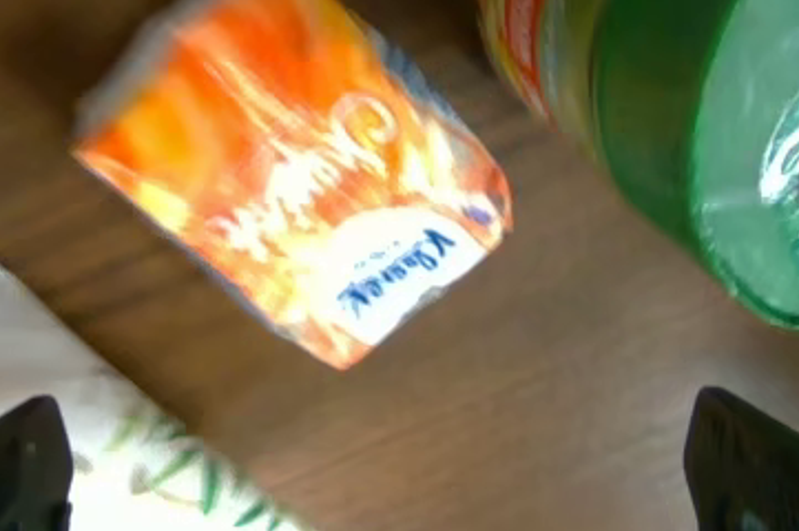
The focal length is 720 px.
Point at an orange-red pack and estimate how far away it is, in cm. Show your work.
Position in the image: (271, 129)
Endpoints: (149, 25), (443, 287)
Apparent span = sqrt((443 - 149)^2 + (287 - 25)^2) = 394 px
Real span: about 7.8 cm
Distance = focal length * real span / apparent span = 720 * 7.8 / 394 = 14.3 cm
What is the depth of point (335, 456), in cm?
20.0
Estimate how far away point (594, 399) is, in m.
0.207
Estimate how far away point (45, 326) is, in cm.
15.2
